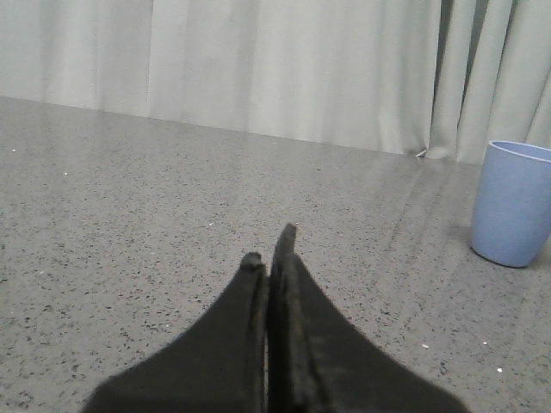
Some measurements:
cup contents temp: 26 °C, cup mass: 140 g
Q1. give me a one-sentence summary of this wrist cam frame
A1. A speckled grey surface with a light blue cup on the right, a pale curtain behind it, and dark gripper fingers at the bottom.

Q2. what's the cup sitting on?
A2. The cup is on the speckled grey surface.

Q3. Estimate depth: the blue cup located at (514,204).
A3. ~371 millimetres.

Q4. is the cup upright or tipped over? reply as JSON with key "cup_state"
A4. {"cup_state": "upright"}

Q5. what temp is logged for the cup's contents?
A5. 26 °C

